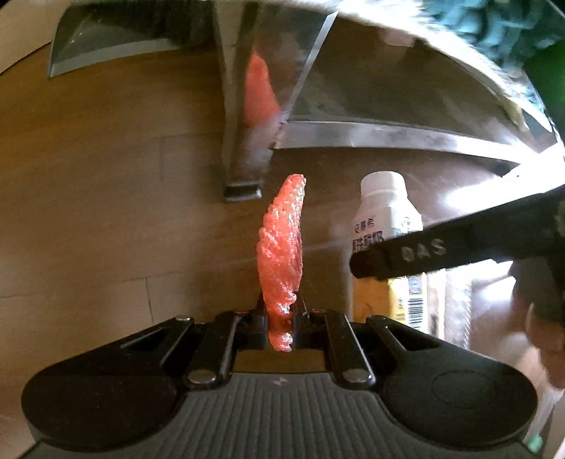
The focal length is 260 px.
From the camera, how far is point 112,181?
209 millimetres

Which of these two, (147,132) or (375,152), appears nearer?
(147,132)

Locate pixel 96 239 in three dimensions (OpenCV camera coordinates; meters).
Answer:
(-0.164, 0.003, 0.194)

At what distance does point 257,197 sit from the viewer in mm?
237

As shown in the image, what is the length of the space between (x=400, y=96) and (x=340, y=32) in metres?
0.102

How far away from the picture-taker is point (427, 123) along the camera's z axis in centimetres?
18.3

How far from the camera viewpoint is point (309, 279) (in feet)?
0.767

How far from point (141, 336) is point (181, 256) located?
0.143 metres

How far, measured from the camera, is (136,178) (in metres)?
0.215

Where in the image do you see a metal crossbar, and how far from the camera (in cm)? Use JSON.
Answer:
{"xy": [388, 138], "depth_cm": 18.5}

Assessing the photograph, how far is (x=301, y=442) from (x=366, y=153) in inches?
11.67

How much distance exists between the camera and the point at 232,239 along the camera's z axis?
0.739ft

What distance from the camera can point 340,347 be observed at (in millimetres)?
71

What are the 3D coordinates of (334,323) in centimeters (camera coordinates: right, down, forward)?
(1.8, 3.0, 8.7)

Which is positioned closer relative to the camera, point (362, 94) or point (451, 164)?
point (362, 94)

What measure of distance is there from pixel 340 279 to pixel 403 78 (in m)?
0.205

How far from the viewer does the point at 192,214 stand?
0.726 ft

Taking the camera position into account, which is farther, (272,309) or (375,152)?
(375,152)

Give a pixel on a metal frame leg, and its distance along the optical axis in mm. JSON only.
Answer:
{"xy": [244, 170], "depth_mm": 192}
